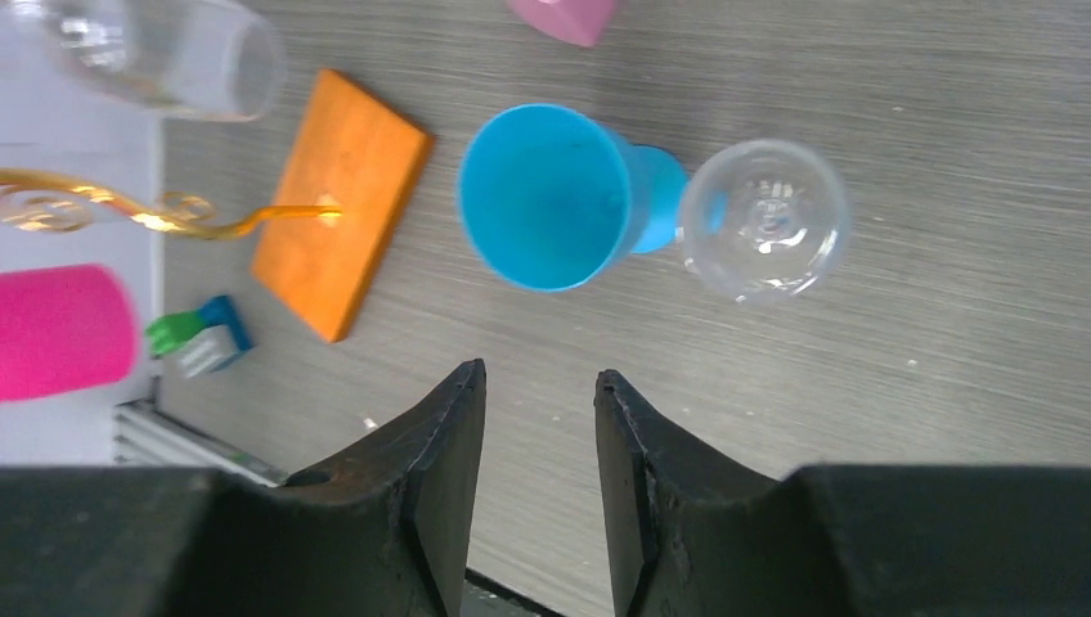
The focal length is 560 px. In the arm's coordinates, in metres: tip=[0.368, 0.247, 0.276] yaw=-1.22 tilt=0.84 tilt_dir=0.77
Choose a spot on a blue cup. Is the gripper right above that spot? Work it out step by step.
Blue cup: at (570, 196)
Where the gripper would land: (698, 289)
Offset right in the picture ≈ -0.068 m
Offset up in the picture ≈ 0.060 m
Picture right, in the arm's axes = (cos(yaw), sin(yaw)) = (cos(-1.22), sin(-1.22)) = (0.344, -0.939)
Picture up, in the arm's axes = (-sin(yaw), cos(yaw)) = (0.939, 0.344)
Move = offset right · picture right + offset up · picture up = -0.068 · (0.344, -0.939) + 0.060 · (0.939, 0.344) = (0.033, 0.084) m
New position = tip + move = (0.368, 0.247) + (0.033, 0.084) = (0.401, 0.331) m
Length of the move = √(0.033² + 0.084²) = 0.090 m
Lined up (within 0.02 m)? 0.090 ≥ 0.02, so no
